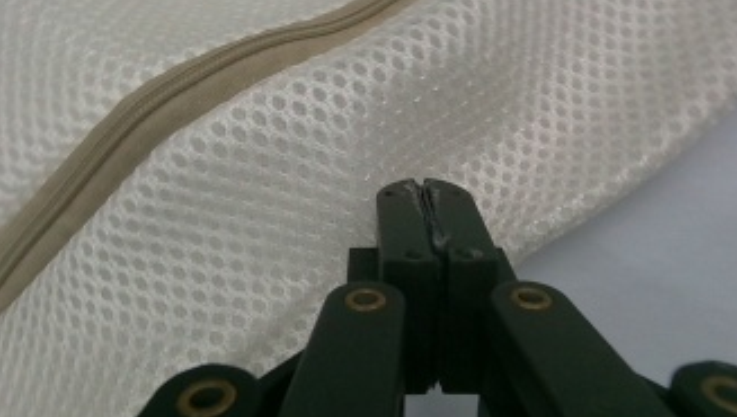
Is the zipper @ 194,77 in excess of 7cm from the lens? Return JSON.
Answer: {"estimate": true}
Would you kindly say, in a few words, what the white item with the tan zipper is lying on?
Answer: On a plain, pale surface
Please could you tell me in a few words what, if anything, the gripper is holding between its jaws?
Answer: Nothing, as far as can be seen
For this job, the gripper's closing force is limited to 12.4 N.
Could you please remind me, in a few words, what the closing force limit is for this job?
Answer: 12.4 N
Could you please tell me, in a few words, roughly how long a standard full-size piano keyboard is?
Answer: About 1.2 metres
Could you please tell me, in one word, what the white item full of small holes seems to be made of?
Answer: Mesh
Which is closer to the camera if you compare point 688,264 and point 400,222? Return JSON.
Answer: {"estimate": "point 400,222"}
